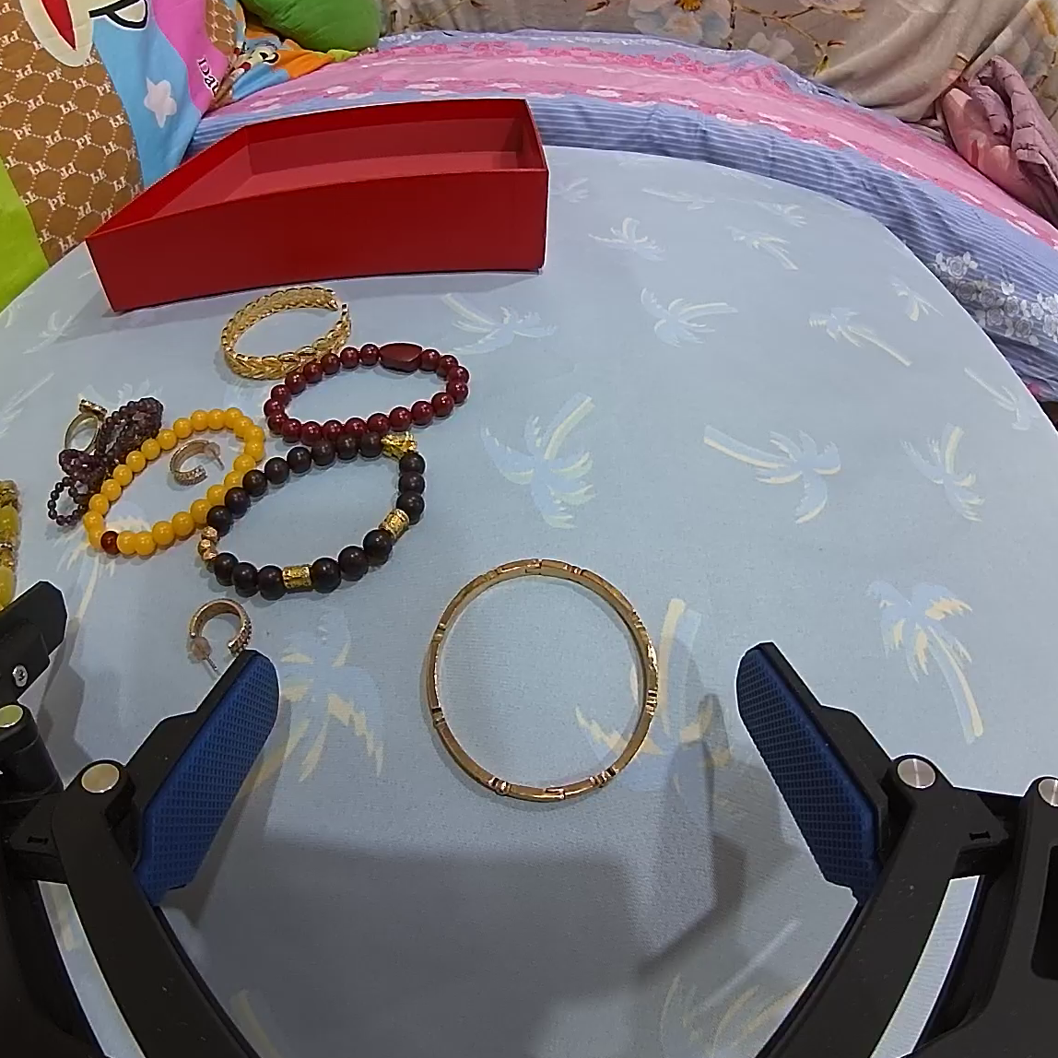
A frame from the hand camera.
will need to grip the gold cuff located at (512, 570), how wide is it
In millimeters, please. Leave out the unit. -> 55
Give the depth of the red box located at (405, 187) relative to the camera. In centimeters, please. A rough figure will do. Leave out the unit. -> 22
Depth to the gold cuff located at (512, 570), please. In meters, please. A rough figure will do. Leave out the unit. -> 0.15
